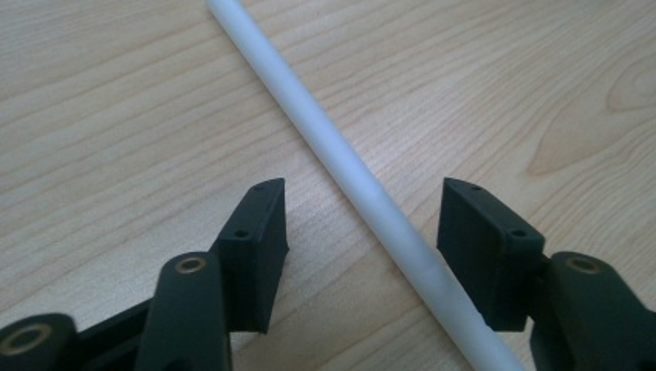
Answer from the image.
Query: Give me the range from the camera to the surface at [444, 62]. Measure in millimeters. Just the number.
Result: 157
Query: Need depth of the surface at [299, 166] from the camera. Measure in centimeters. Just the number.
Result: 13.1
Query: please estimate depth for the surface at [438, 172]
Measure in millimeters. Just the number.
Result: 136
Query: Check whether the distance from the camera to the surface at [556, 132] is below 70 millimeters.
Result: no
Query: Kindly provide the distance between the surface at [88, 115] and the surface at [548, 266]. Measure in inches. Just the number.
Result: 6.2
